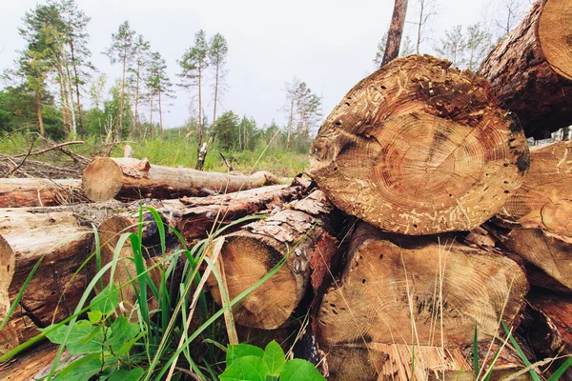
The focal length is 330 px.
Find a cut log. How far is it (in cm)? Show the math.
Location: (419, 150)
Endpoints: (313, 148), (528, 153)
Span in the image = sqrt((528 - 313)**2 + (153 - 148)**2) = 215 px
Physical span ~ 39.8 cm
Distance from the camera = focal length * physical span / span in the image = 330 * 39.8 / 215 = 61.1 cm
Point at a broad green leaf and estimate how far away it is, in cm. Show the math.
Location: (242, 352)
Endpoints: (227, 354), (263, 350)
Span in the image = sqrt((263 - 227)**2 + (354 - 350)**2) = 36 px
Physical span ~ 5.7 cm
Distance from the camera = focal length * physical span / span in the image = 330 * 5.7 / 36 = 52.2 cm
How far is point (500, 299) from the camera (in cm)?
61.9
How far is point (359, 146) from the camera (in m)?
0.61
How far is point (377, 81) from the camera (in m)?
0.61
